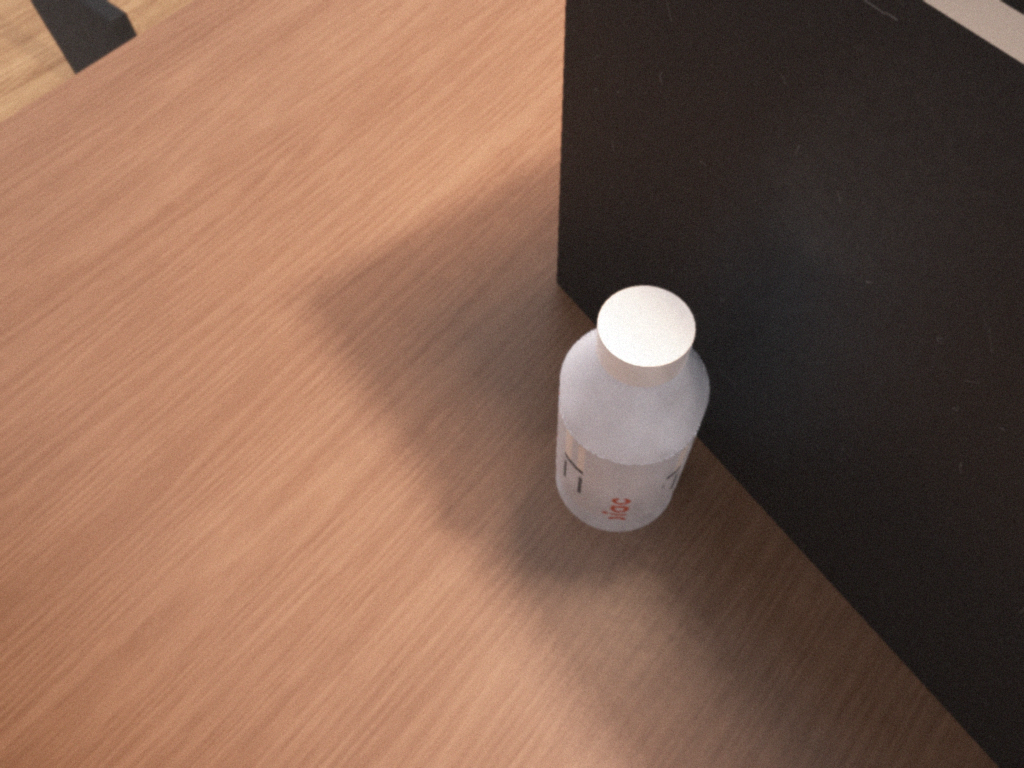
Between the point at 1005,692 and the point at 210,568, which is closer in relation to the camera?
the point at 1005,692

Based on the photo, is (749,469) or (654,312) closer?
(654,312)

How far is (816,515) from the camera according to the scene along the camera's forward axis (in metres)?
0.302

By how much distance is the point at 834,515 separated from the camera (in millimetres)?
291

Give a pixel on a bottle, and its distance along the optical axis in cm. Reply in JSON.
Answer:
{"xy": [629, 410], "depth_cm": 25.6}

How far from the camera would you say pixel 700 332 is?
0.304 meters

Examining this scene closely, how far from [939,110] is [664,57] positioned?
0.091 metres

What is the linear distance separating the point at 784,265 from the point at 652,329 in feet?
0.144

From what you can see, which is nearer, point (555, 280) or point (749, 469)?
point (749, 469)

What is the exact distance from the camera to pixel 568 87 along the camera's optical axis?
0.957 feet

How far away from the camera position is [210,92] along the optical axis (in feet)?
1.574

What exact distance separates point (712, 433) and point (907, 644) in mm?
108

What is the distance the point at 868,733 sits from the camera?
0.963ft

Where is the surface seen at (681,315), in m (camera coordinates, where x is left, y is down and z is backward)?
(-0.053, -0.021, -0.246)

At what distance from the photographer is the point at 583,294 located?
0.379 metres

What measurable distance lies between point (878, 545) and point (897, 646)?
0.054 meters

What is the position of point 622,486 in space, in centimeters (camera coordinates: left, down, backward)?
(-4.1, 3.8, -29.1)

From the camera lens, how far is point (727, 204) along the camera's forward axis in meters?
0.248
